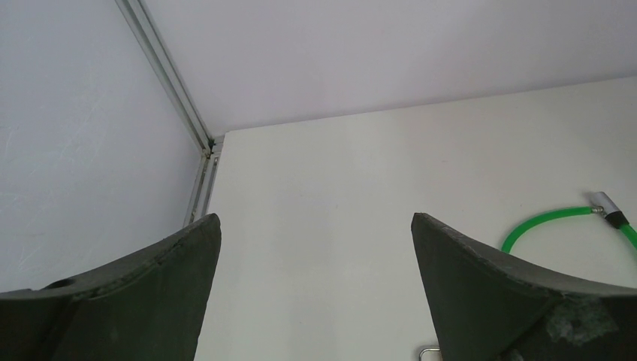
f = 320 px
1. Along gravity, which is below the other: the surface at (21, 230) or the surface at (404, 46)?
The surface at (404, 46).
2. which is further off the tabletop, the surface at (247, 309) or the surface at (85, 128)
The surface at (85, 128).
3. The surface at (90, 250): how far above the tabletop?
14.2 cm.
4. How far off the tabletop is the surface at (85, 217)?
16.9 cm.
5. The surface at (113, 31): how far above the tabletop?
28.1 cm.
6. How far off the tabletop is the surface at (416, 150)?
0.0 cm.
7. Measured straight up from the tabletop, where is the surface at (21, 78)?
31.6 cm.
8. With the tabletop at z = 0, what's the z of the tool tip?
33.2 cm.
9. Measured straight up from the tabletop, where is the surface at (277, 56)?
15.7 cm.
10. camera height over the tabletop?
45.5 cm.
